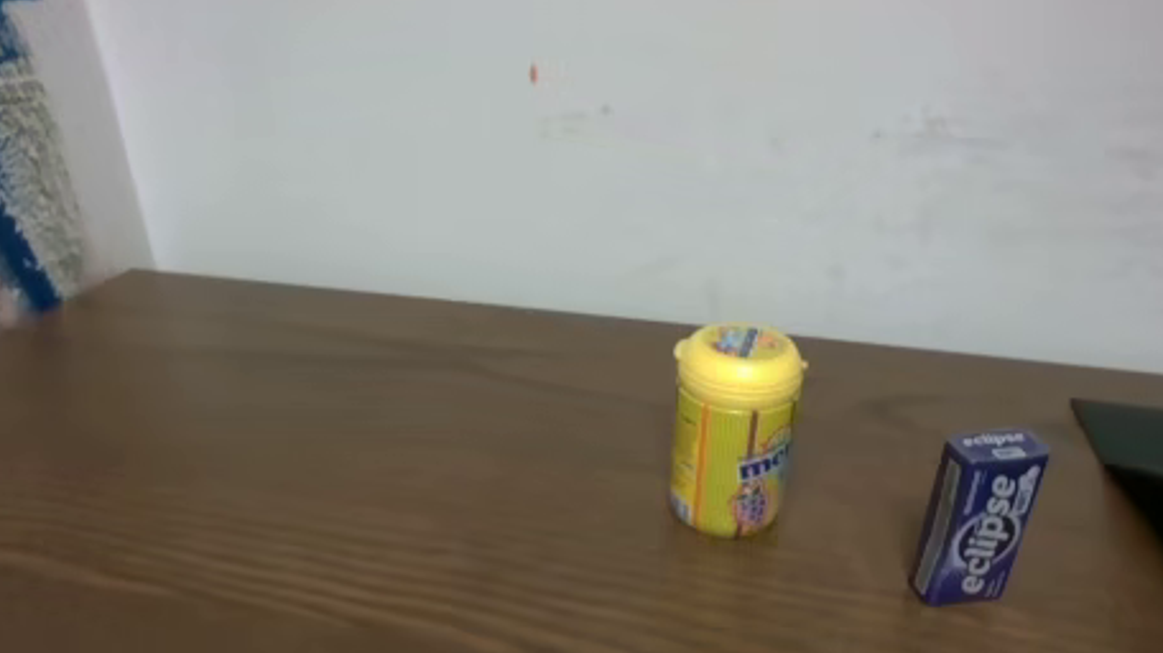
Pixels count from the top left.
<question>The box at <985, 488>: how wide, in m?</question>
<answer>0.040</answer>
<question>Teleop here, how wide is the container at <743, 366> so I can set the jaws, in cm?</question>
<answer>5.2</answer>
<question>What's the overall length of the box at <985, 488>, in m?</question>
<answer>0.077</answer>
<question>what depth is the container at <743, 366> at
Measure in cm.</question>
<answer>35.2</answer>
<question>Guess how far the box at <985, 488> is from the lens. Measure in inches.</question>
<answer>12.9</answer>
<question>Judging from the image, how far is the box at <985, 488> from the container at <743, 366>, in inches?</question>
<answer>4.3</answer>
